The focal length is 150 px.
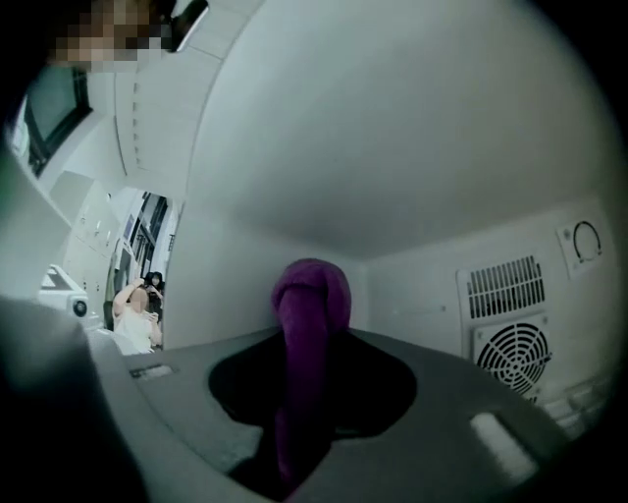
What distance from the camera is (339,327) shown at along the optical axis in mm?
84

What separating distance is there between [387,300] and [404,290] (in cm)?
2.5

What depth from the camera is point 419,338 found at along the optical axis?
129 millimetres

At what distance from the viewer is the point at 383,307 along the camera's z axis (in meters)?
0.17

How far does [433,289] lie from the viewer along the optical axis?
5.18 inches

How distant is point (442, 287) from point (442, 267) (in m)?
0.02

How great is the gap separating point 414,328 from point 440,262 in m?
0.08

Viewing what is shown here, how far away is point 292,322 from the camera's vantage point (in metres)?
0.08

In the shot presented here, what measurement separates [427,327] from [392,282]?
6.5cm

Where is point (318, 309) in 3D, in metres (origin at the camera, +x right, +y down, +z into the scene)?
(0.002, 0.033, 0.081)

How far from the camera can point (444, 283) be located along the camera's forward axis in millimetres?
125

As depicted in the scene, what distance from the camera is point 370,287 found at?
18.5 cm

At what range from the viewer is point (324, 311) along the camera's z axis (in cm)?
8.3

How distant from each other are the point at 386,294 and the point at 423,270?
0.170 ft

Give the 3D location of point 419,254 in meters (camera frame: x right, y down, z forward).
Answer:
(0.117, 0.004, 0.148)

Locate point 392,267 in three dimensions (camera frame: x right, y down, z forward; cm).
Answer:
(9.3, 2.0, 16.9)

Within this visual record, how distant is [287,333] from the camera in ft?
0.25
